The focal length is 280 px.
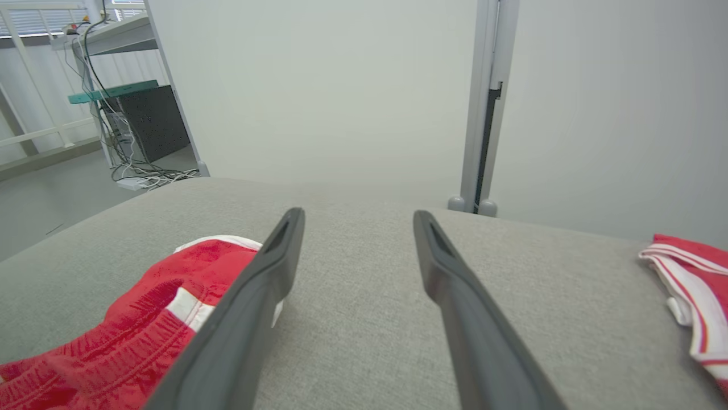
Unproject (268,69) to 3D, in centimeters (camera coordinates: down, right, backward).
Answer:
(-35.4, -25.2, -75.7)

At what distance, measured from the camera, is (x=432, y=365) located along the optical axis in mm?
195

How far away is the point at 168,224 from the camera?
40.3 cm

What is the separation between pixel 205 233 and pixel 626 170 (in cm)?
72.4

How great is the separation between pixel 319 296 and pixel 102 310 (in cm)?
21.1

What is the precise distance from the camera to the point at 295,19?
2.163 ft

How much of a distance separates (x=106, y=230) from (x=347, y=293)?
15.41 inches

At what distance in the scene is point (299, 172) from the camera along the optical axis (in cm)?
88.0

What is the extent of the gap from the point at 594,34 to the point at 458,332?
0.61 m

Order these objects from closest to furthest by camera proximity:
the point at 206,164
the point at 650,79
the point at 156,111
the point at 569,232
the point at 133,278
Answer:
the point at 133,278, the point at 569,232, the point at 650,79, the point at 206,164, the point at 156,111

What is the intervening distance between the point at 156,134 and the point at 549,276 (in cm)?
230.1

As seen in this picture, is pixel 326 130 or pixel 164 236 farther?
pixel 326 130

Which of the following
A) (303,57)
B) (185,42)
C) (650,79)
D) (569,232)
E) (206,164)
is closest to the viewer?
(569,232)

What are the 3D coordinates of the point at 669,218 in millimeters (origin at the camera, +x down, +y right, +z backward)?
(37, 588, -506)

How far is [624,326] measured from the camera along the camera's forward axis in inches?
8.30

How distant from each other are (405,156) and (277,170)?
44.8 centimetres

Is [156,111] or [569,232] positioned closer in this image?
[569,232]

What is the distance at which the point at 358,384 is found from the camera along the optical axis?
0.19 m

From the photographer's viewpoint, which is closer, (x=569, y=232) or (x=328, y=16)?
(x=569, y=232)

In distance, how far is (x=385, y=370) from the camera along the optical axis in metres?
0.20

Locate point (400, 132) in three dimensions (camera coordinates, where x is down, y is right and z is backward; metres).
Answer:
(-0.159, 0.091, -0.667)

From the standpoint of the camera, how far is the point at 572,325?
0.705 feet

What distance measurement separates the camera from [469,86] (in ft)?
1.84
